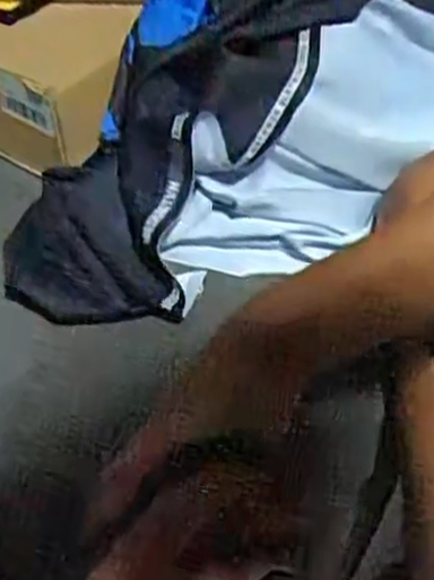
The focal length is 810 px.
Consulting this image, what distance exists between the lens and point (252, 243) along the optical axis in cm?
47.0

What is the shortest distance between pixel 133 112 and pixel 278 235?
11.7 centimetres

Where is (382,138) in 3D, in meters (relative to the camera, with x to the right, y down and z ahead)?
(0.096, -0.087, 0.483)

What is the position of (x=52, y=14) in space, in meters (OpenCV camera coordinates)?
(-0.109, -0.180, 0.556)

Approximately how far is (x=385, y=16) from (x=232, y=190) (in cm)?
14.5

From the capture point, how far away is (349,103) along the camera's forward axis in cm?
47.9

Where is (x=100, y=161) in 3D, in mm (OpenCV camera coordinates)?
(-70, -76, 492)

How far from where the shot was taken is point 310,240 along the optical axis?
0.47m

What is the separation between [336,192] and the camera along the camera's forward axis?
48.2 centimetres

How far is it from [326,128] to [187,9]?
140mm

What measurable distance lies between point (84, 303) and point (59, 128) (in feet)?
0.38

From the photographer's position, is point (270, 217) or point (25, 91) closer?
point (270, 217)

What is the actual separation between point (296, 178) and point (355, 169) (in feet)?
0.12

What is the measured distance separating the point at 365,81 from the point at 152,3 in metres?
0.17

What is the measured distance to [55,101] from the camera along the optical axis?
1.624 feet

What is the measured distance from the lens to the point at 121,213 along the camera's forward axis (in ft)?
1.52

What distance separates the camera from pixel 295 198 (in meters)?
0.47

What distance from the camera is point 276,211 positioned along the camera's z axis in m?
0.46

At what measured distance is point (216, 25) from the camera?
0.51 metres
